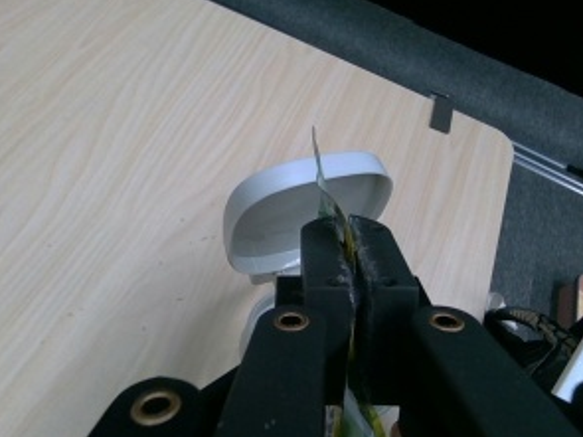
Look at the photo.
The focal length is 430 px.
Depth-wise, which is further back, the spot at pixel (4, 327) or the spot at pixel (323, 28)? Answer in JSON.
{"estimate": "spot at pixel (323, 28)"}
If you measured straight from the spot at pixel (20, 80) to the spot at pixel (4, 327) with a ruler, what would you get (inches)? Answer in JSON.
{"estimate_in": 8.7}
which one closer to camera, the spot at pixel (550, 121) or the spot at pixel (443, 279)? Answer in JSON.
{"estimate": "spot at pixel (443, 279)"}
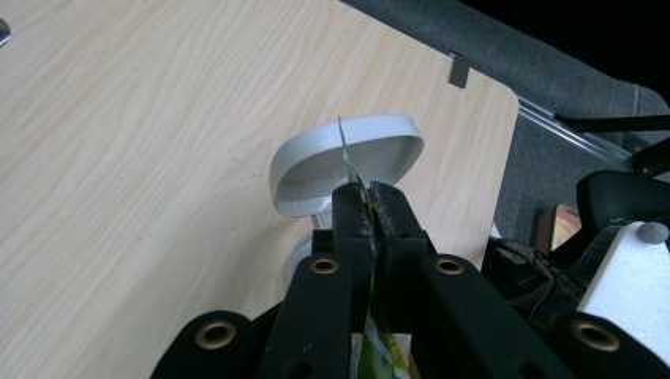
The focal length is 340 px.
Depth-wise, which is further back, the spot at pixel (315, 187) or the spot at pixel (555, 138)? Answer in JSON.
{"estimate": "spot at pixel (555, 138)"}
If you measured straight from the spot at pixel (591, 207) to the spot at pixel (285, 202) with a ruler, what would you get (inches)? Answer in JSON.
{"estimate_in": 13.6}
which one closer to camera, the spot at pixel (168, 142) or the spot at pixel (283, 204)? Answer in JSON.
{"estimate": "spot at pixel (283, 204)"}
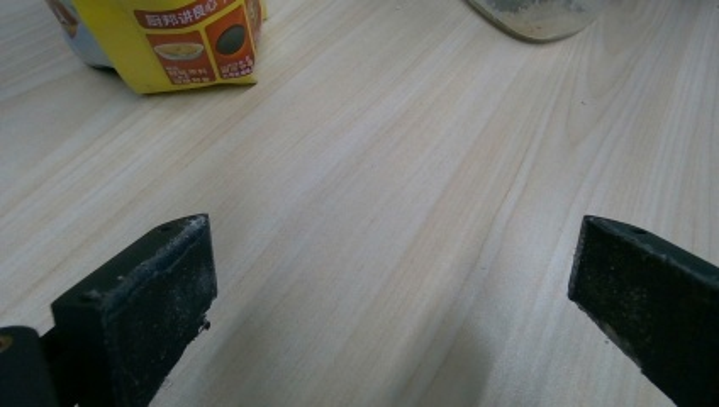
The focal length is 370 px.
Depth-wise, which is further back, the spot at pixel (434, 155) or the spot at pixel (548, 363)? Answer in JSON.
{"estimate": "spot at pixel (434, 155)"}
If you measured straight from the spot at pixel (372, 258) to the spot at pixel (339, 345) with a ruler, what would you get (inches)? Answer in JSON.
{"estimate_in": 1.2}
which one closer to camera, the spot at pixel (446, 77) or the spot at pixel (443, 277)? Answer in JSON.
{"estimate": "spot at pixel (443, 277)"}
